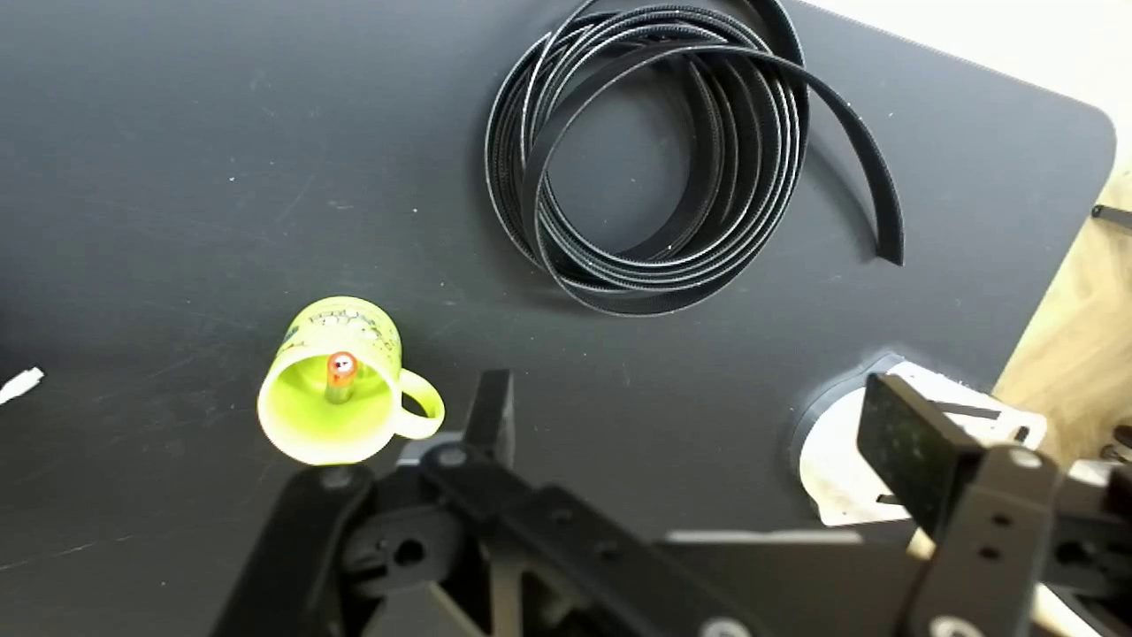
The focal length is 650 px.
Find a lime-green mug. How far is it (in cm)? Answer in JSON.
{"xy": [328, 432], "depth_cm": 45.2}
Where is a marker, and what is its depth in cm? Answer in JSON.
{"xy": [340, 364], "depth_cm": 44.1}
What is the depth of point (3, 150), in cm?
40.3
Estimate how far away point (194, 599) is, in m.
0.559
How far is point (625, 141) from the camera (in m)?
0.483
